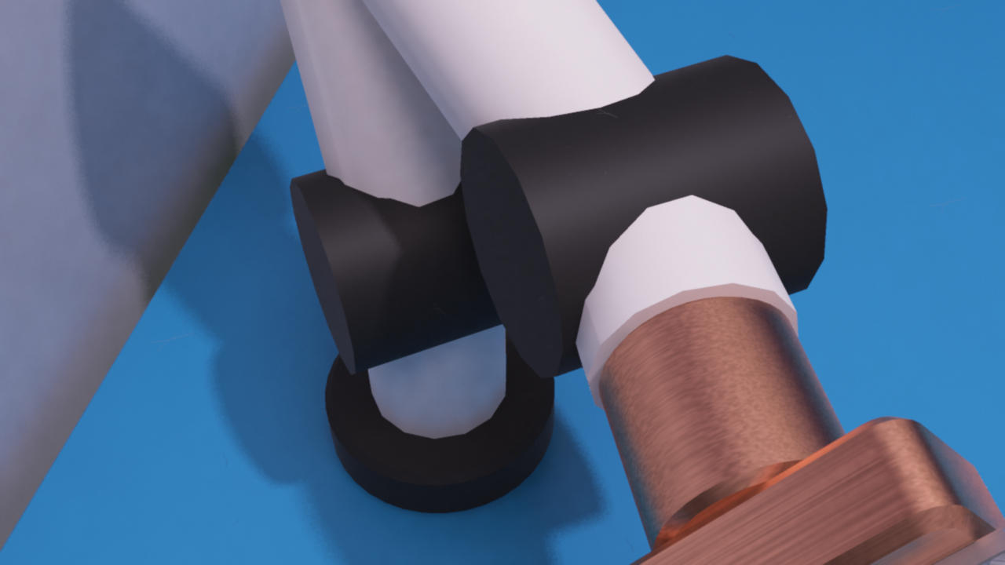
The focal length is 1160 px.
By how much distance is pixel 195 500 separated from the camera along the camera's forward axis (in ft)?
2.016

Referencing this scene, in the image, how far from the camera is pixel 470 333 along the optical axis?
53.0cm

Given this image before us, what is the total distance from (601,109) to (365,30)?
124 mm

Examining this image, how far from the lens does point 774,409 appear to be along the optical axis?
0.327 metres

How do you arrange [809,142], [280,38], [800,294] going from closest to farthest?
[809,142]
[800,294]
[280,38]

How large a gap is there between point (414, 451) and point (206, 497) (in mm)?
118

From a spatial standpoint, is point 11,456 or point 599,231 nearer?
point 599,231

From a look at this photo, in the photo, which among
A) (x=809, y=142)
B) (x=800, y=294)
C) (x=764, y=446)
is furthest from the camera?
(x=800, y=294)

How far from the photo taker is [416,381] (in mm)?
563

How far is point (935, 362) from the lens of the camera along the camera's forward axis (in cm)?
66.7

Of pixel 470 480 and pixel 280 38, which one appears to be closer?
pixel 470 480

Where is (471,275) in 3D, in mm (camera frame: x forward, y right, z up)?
(503, -13, 3)

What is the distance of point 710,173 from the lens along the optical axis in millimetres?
386

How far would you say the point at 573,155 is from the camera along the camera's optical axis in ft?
1.253

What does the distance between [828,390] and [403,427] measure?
0.243 meters

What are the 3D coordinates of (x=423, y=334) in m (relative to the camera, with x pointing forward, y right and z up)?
(0.513, -0.035, -0.023)

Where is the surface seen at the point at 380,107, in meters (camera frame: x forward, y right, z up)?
(0.483, -0.051, 0.073)

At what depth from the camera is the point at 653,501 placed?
0.333 metres

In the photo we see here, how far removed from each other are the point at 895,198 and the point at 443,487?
1.217 feet

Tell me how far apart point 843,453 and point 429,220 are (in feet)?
0.793

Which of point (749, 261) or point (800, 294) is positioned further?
point (800, 294)

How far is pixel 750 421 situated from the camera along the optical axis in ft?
1.064

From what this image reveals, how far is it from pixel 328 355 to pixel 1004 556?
1.495 ft
